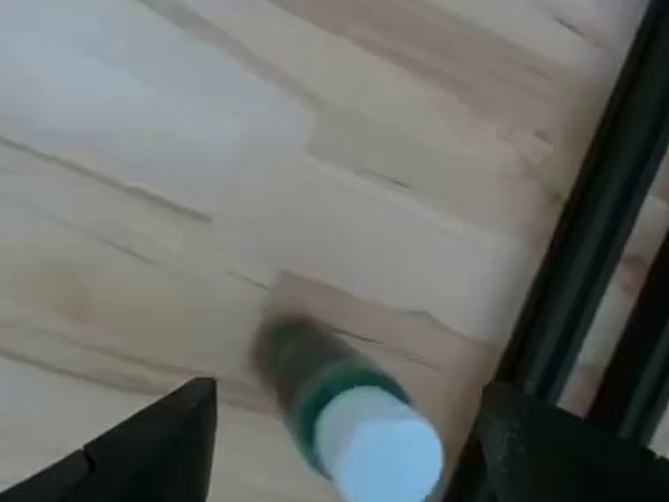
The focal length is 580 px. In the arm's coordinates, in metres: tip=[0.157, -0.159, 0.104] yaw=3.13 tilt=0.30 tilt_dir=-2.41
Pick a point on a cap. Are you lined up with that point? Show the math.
Cap: at (378, 444)
Where the gripper would land: (258, 308)
Gap right in the image ≈ 0.013 m
Gap up in the image ≈ -0.018 m
Image right, in the arm's axes = (cos(yaw), sin(yaw)) = (cos(3.13), sin(3.13)) = (-1.000, 0.012)
Image up, in the arm's axes = (-sin(yaw), cos(yaw)) = (-0.012, -1.000)
Move = gap right · image right + gap up · image up = 0.013 · (-1.000, 0.012) + (-0.018) · (-0.012, -1.000) = (-0.013, 0.018) m
New position = tip + move = (0.157, -0.159) + (-0.013, 0.018) = (0.144, -0.141) m
Length of the move = √((-0.013)² + 0.018²) = 0.022 m
Lined up (within 0.02 m)? 0.022 ≥ 0.02, so no
